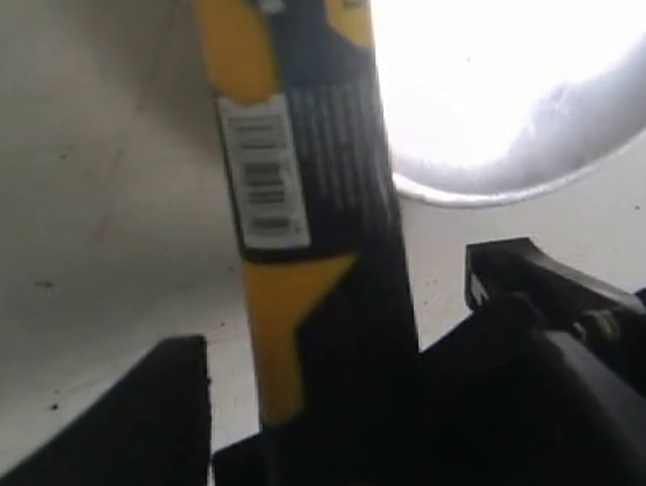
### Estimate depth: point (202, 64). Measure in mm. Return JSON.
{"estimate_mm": 158}

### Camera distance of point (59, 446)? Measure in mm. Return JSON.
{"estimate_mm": 88}

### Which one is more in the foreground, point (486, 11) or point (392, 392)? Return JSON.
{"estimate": "point (392, 392)"}

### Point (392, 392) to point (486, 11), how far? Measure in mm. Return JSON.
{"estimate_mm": 114}

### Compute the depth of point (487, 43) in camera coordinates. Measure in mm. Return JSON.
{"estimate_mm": 196}

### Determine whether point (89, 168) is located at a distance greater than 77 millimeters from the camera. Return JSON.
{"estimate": true}

